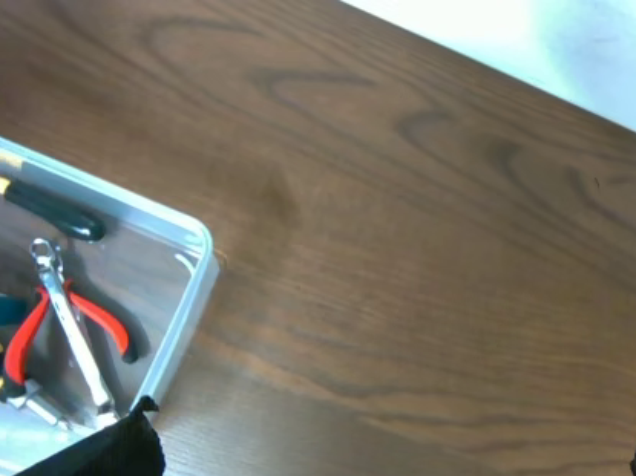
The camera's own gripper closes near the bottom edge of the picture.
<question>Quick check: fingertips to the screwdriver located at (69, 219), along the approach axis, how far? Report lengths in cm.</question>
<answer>30.3</answer>
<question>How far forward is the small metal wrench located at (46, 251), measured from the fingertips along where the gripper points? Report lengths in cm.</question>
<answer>29.5</answer>
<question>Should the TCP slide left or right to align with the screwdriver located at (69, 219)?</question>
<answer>left</answer>
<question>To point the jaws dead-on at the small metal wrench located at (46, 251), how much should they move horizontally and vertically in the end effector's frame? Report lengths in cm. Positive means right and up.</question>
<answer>-28.2, -7.8</answer>
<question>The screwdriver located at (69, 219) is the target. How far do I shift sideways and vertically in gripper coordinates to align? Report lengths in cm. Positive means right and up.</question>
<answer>-26.1, -5.3</answer>
